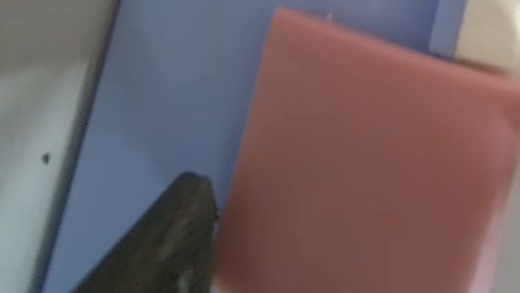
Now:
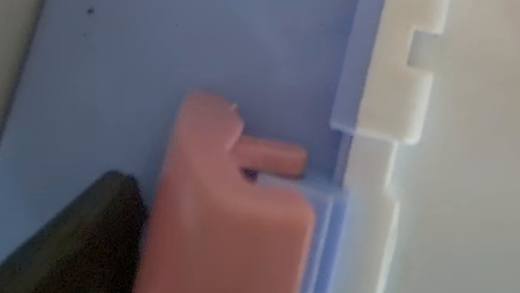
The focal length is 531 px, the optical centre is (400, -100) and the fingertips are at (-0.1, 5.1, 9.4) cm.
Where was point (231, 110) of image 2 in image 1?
[329, 19]
